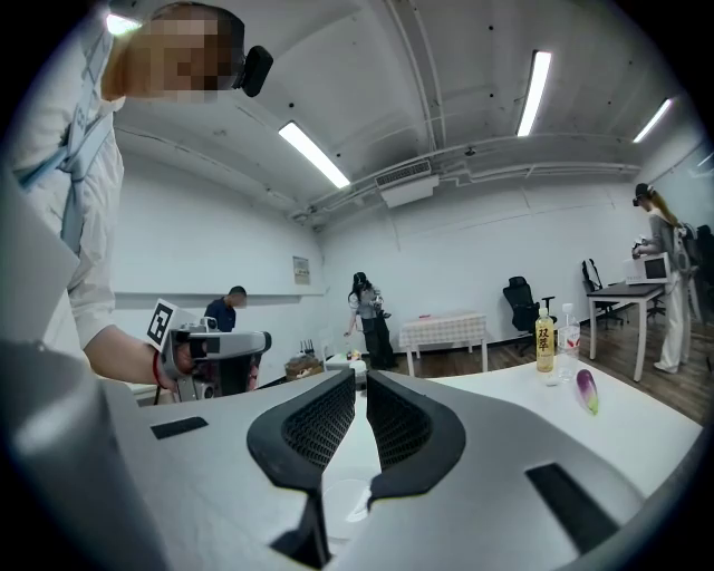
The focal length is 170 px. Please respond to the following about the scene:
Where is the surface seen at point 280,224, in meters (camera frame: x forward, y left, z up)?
(2.832, 1.446, 1.143)

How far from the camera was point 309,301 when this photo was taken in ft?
10.722

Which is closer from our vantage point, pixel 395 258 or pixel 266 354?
pixel 266 354

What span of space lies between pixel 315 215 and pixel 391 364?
3.140 metres

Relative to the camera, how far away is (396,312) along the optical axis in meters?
3.028

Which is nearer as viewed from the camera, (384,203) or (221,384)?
(221,384)

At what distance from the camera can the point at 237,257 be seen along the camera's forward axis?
2043 mm

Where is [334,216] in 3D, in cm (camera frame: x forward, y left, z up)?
(367.8, 57.4, 160.5)

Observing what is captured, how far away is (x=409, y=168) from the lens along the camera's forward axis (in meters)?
2.161

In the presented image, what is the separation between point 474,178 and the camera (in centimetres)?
213.5

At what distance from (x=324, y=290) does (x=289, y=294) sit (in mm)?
960

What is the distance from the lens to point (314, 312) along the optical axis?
3315mm

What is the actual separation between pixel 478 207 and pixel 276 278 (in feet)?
12.225

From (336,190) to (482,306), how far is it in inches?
119.77

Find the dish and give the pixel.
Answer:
(349, 505)

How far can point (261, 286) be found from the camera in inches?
92.24

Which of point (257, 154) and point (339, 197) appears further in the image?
point (339, 197)

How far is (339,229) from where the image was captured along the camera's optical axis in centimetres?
363.7
